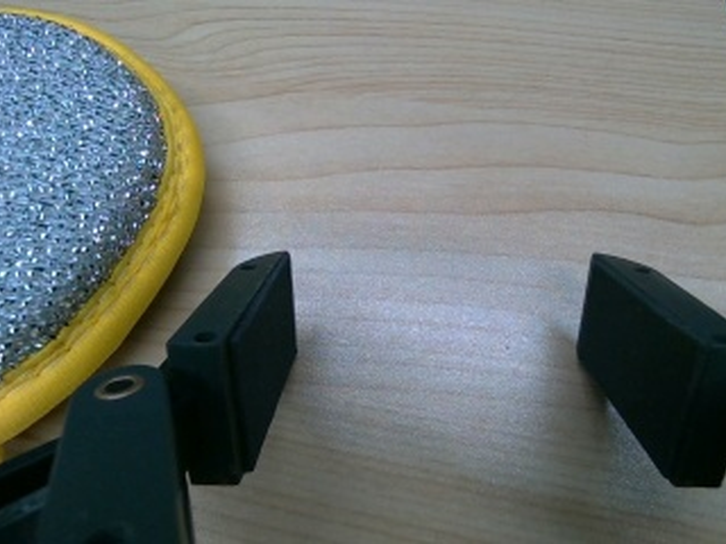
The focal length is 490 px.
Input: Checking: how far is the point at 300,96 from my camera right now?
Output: about 0.15 meters
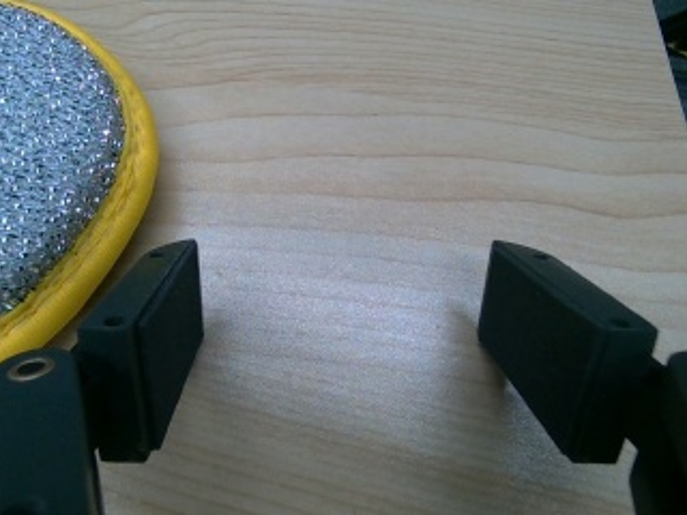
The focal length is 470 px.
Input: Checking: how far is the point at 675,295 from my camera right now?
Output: about 0.12 meters
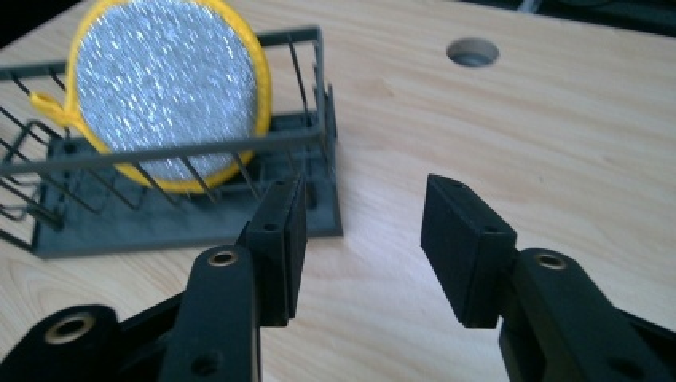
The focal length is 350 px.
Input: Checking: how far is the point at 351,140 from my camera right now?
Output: about 0.29 meters
